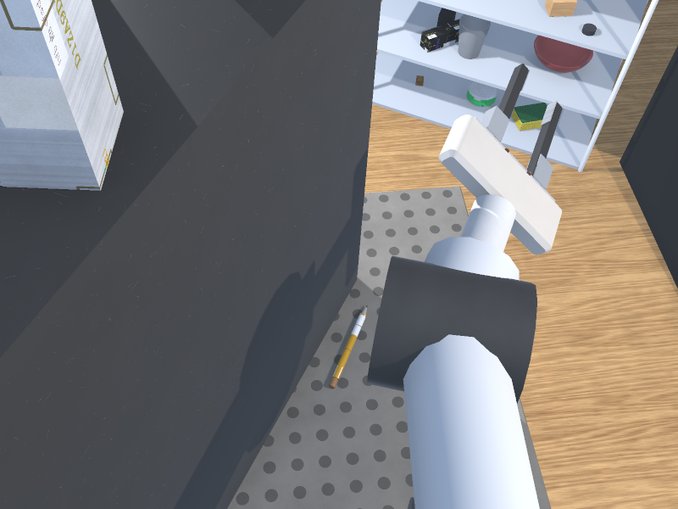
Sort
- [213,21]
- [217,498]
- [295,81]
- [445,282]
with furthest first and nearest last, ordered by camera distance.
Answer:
[217,498] → [445,282] → [295,81] → [213,21]

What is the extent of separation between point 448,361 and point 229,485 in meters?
0.316

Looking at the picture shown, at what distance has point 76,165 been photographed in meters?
0.342

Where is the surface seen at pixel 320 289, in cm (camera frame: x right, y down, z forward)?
(-1.9, 3.7, 77.0)

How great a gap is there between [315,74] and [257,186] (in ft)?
0.307

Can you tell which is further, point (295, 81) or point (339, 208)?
point (339, 208)

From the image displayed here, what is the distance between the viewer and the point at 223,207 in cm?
45.6

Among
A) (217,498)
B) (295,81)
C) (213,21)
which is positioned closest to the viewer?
(213,21)

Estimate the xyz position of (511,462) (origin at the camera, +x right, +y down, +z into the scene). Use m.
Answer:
(0.114, 0.137, 0.476)

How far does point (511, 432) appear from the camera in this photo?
1.623ft

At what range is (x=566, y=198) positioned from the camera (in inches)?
75.19

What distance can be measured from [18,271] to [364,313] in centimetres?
59.0

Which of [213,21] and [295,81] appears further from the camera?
[295,81]

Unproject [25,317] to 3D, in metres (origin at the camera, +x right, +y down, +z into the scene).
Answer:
(-0.137, 0.028, 0.315)

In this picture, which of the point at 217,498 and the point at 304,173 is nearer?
the point at 304,173

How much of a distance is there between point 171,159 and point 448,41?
169.9 centimetres

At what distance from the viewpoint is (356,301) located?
0.906 metres

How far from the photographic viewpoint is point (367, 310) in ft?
2.951

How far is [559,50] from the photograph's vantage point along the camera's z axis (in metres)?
1.945

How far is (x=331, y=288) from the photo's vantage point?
0.814 metres

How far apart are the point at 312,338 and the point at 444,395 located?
1.072 feet

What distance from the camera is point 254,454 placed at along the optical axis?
2.544 feet

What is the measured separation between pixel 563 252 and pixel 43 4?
5.486 feet
